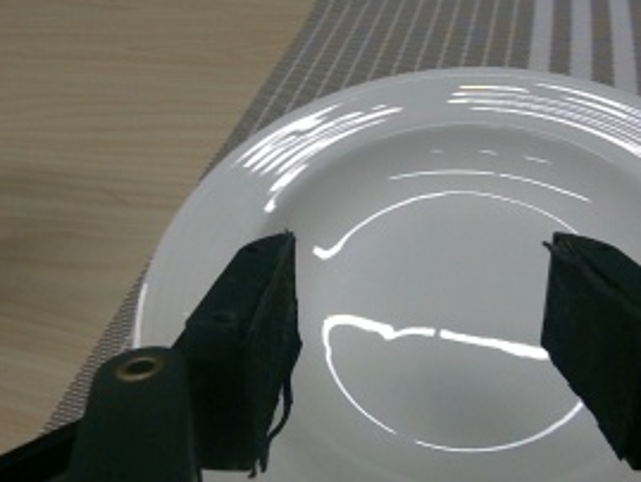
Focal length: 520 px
Compute the depth difference, point [208, 139] minus point [344, 189]. Use millimeters. around 70 mm
How far would I have to move to get from the placemat located at [637, 32] to point [46, 316] in a straight line in millimeters? around 341 mm
Would the placemat located at [637, 32] be more than 520 mm from the camera in this shot? no
How much depth separates point [46, 316] from point [86, 201] in millimeters? around 44 mm
